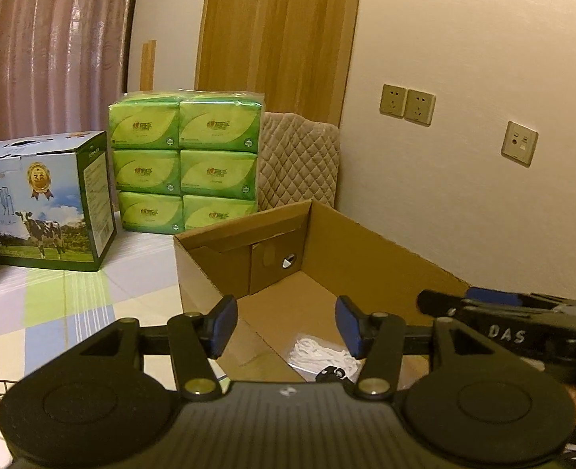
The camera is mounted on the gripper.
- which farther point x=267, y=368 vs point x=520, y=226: point x=520, y=226
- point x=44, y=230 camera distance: 342 millimetres
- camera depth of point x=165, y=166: 457 millimetres
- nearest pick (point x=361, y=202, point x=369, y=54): point x=369, y=54
